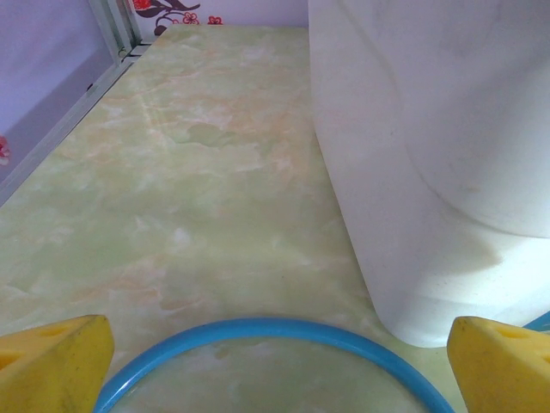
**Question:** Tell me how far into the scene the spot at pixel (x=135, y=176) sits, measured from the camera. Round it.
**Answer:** Somewhere near 0.24m.

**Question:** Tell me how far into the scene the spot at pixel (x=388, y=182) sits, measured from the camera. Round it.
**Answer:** Somewhere near 0.12m.

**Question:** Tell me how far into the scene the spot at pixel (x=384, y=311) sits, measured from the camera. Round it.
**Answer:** Somewhere near 0.15m.

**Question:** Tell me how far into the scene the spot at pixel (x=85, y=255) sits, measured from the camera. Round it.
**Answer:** Somewhere near 0.20m.

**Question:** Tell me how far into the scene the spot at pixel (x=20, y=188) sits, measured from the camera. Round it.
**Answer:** Somewhere near 0.24m.

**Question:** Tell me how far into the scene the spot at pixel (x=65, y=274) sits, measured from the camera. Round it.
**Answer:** Somewhere near 0.19m.

